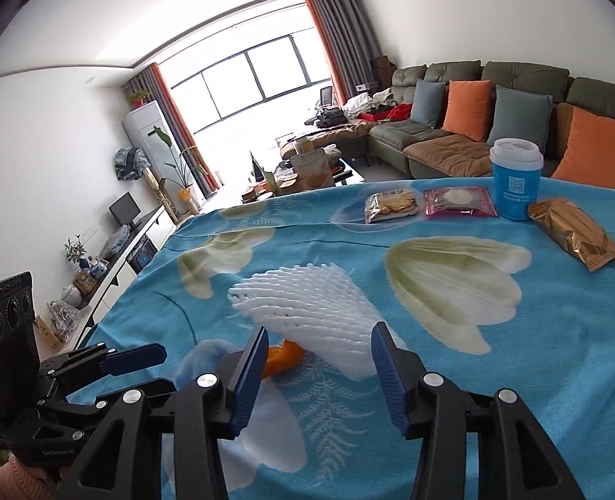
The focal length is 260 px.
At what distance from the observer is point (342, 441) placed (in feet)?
0.393

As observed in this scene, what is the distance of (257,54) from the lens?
3.804 metres

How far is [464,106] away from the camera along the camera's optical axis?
1.248 metres

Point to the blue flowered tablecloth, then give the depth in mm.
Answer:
[530,355], 109 mm

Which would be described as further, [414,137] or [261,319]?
[414,137]

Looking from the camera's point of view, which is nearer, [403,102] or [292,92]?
[403,102]

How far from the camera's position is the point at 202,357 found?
0.210 m

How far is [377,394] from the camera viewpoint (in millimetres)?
137

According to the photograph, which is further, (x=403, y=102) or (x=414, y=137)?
(x=403, y=102)

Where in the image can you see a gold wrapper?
[573, 234]

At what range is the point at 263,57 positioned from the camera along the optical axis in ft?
12.653

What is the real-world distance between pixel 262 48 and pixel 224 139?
75.59 inches

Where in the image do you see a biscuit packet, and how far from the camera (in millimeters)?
(391,206), 279 millimeters

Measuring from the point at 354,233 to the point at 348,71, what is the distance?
142.86 inches

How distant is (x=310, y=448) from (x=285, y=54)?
5280 millimetres

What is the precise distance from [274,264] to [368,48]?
3843 mm

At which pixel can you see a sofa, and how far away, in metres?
[444, 141], 1.344 metres

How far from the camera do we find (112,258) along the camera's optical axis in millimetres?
1923

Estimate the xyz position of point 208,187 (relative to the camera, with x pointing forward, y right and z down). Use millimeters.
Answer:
(3646, -1480, -945)

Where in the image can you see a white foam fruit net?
(304, 299)

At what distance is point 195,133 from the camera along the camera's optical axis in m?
4.261

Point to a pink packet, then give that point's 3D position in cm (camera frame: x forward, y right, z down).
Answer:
(459, 201), at (25.3, 16.7, -5.6)

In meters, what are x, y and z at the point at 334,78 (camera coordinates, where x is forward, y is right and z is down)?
(3.034, 0.342, -2.354)
